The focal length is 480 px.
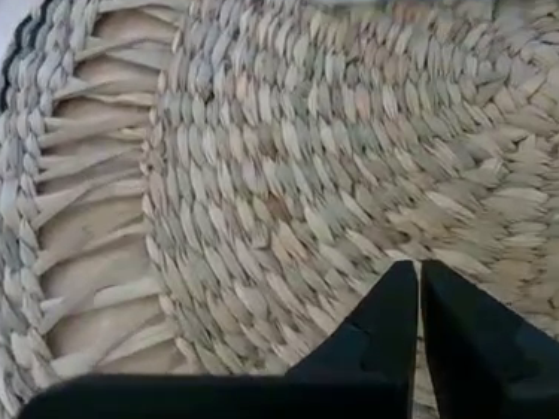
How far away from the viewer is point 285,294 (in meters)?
0.129

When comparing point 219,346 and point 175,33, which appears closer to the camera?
point 219,346

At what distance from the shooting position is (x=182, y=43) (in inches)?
6.70

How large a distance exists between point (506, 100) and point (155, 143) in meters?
0.106

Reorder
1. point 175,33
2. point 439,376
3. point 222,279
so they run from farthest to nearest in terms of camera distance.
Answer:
point 175,33
point 222,279
point 439,376

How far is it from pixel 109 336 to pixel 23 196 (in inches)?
2.28

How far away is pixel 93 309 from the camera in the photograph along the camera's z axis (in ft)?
0.481

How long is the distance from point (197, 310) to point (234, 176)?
0.130 feet

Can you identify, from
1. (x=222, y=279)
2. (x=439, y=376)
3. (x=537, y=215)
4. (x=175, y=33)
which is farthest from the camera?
(x=175, y=33)

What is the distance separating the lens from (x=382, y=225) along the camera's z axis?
0.419 feet

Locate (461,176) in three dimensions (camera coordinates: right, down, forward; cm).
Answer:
(4.9, -0.9, 12.5)

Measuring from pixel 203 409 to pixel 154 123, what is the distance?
135 mm

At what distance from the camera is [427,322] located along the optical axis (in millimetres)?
87

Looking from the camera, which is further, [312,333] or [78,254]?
[78,254]

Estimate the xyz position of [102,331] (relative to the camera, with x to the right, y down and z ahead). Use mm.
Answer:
(-48, 34, 143)

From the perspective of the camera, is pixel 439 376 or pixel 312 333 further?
pixel 312 333

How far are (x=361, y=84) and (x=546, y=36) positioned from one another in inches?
2.26

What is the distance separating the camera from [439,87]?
13.6cm

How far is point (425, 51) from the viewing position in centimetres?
14.2

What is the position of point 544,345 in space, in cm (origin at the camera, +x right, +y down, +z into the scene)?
(3.6, 1.8, 6.0)

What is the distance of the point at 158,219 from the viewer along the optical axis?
0.148 metres

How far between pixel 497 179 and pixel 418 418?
0.063 m

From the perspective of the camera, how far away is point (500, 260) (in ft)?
0.375
